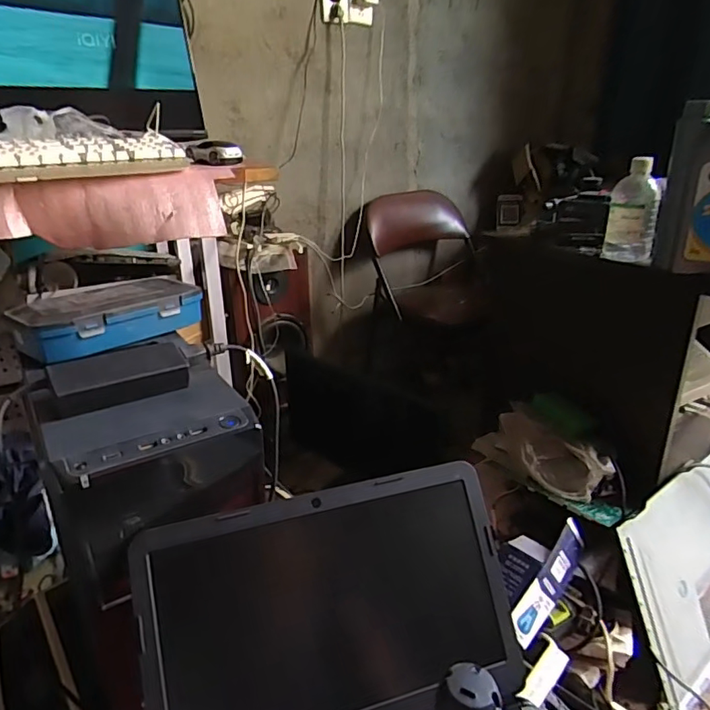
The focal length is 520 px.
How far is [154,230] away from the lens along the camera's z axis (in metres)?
0.700

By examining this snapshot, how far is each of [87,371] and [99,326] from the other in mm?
115

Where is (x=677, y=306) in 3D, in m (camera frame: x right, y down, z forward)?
(0.436, -0.066, 0.701)

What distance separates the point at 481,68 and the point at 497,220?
41.3 cm

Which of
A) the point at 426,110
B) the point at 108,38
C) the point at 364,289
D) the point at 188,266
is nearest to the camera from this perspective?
the point at 108,38

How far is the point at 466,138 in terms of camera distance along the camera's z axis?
1461 mm

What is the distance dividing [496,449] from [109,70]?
3.354ft

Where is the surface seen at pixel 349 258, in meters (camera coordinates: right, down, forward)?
(-0.016, -0.287, 1.535)

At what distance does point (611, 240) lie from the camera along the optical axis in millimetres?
775

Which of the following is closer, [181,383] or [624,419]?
[181,383]

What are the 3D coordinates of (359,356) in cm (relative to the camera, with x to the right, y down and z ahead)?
(1.6, 0.4, 173.4)

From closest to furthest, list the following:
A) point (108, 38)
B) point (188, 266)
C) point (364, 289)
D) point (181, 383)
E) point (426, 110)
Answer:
point (181, 383), point (108, 38), point (188, 266), point (426, 110), point (364, 289)

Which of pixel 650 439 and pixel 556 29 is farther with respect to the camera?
pixel 556 29

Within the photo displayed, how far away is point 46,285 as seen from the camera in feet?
3.672

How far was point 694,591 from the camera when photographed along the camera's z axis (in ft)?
2.592

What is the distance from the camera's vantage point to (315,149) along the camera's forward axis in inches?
55.48

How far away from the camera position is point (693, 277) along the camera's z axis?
2.168 ft

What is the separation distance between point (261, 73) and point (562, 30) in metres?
0.713

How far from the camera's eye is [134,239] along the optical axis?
0.698 metres

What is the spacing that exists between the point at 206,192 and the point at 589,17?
0.936 meters

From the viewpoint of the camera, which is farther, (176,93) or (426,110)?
(426,110)

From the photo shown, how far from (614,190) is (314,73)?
855mm

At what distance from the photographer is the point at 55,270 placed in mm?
1127
